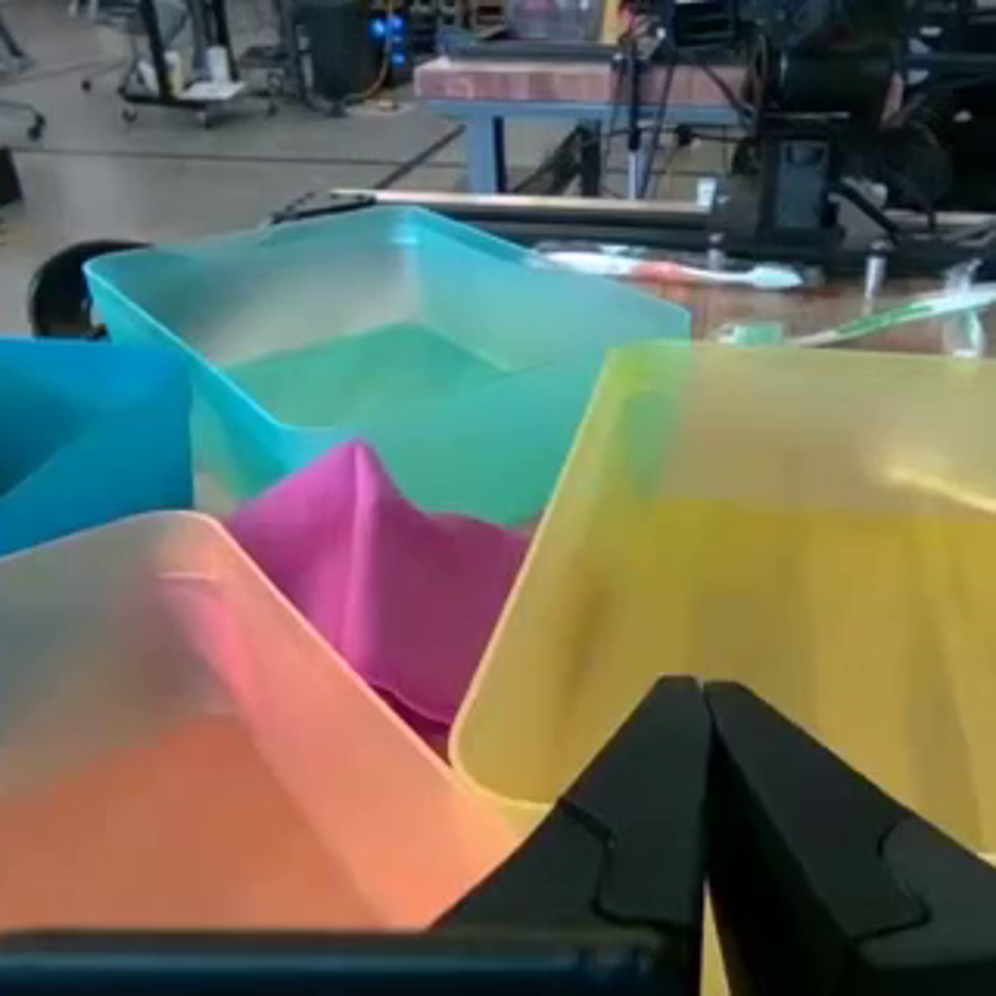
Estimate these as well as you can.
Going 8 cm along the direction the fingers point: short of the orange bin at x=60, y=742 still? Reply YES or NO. YES.
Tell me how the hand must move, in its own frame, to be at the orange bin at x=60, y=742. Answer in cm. 18.7 cm left, 10.6 cm down, 18.5 cm forward.
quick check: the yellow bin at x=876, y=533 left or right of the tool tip Right.
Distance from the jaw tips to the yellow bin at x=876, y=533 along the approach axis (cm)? 33.9 cm.
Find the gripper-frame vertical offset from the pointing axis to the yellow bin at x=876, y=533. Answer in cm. 8.5 cm down.
